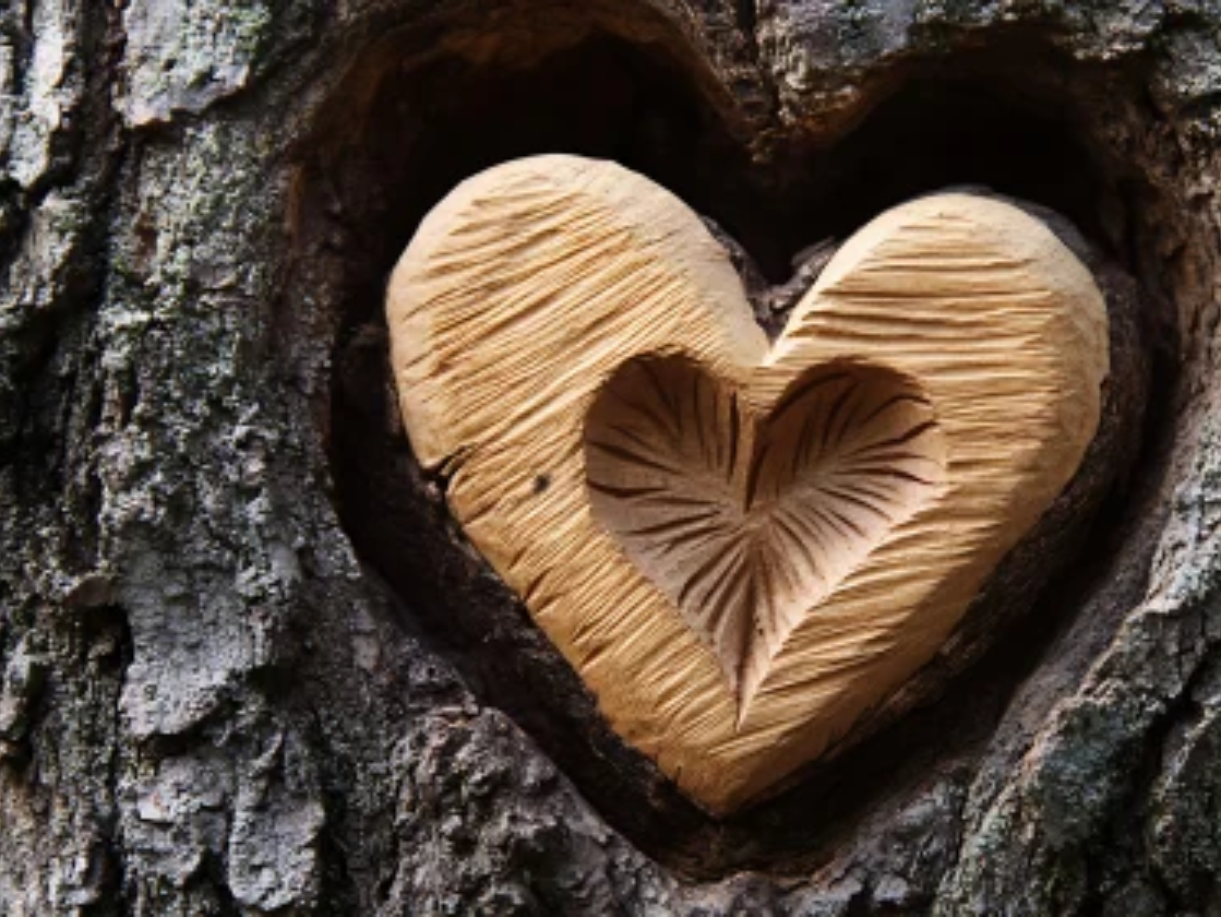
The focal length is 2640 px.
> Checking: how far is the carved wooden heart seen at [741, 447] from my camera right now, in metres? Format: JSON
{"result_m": 0.565}
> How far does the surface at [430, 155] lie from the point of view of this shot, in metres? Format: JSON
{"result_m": 0.604}
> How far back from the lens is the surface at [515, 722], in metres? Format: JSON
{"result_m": 0.570}
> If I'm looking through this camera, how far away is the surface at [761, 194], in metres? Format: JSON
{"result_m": 0.604}
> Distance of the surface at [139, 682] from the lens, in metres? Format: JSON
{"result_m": 0.552}
